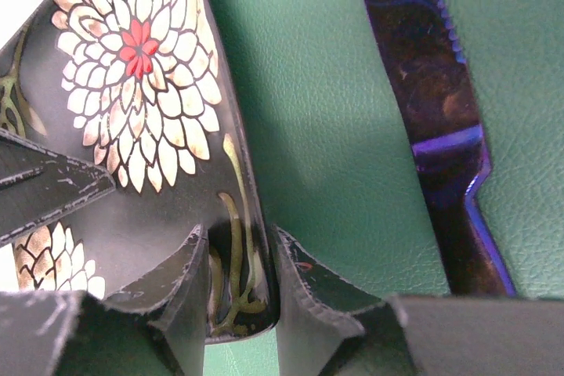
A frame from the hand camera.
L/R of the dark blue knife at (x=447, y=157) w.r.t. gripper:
Right
